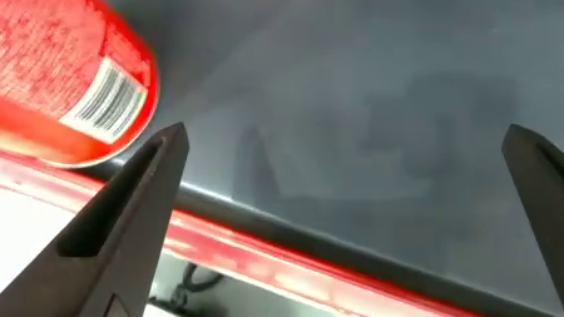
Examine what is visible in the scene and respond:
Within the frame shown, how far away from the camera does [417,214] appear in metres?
0.16

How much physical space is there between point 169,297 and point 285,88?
0.92 meters

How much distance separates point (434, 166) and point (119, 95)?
121 mm

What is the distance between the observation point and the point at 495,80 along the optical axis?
0.557ft

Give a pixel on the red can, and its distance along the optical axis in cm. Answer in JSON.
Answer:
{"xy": [25, 39], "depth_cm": 10.3}

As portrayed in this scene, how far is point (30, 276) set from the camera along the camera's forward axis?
74 millimetres

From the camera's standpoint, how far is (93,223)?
8.5 cm

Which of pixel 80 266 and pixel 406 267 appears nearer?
pixel 80 266

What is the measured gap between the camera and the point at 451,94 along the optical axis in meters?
0.17

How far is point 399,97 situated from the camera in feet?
0.56

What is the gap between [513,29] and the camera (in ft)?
0.57

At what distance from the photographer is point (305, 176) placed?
16.4 cm

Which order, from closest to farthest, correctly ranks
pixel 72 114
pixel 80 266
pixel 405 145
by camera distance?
pixel 80 266 < pixel 72 114 < pixel 405 145

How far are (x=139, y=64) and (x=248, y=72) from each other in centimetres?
4.4

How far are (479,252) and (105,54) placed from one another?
0.15 metres

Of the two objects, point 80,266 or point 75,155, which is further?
point 75,155

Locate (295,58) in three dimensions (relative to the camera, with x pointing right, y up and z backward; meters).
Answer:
(0.006, 0.043, -0.177)

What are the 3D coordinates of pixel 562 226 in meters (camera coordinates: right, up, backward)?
(0.062, -0.015, -0.087)
